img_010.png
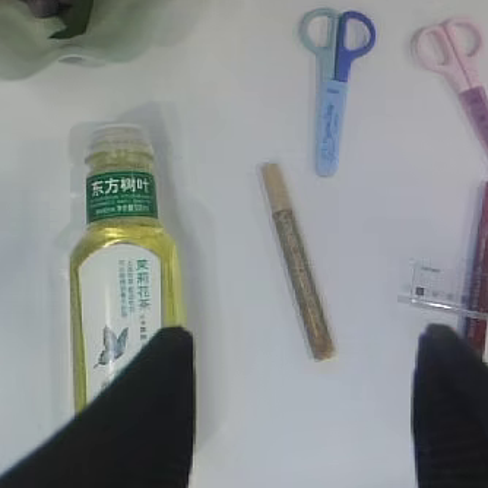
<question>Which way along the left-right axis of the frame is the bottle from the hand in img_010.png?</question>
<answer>left</answer>
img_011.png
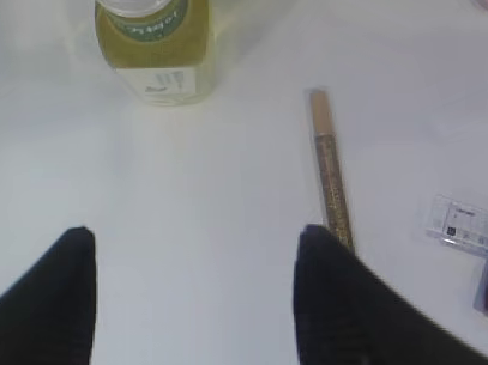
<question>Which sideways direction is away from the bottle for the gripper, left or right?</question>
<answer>right</answer>
